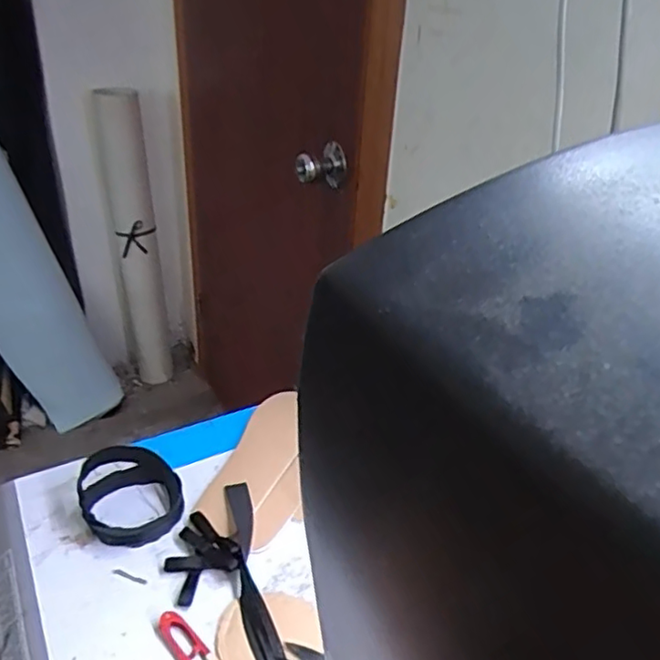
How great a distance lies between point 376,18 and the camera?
84.6cm

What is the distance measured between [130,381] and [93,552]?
4.566 feet

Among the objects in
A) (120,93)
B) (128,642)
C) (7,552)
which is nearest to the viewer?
(128,642)

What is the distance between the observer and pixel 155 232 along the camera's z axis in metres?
1.674

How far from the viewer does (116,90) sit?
1.491 meters

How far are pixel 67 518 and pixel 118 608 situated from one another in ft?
0.378

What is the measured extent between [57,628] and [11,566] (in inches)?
3.30

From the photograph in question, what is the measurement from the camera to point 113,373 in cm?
206.2

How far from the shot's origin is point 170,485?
0.604m

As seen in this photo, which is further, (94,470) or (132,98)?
(132,98)

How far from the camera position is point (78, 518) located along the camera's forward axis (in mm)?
561

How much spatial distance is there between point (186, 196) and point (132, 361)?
0.653m

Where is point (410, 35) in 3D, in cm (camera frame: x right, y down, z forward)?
(10.0, -36.6, 75.5)

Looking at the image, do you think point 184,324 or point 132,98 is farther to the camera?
point 184,324

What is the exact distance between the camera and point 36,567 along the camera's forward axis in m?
0.531

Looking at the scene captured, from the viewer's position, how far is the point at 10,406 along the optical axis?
1.610 meters

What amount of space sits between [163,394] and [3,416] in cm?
42.3

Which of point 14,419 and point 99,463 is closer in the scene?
point 99,463

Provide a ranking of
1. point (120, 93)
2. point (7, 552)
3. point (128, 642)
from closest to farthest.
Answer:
point (128, 642)
point (7, 552)
point (120, 93)

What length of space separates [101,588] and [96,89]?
4.279 feet

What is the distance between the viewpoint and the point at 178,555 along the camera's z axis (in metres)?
0.535

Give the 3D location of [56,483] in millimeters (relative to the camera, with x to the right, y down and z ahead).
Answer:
(-273, 153, 606)

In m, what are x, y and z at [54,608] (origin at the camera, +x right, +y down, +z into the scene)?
(-0.225, 0.227, 0.497)
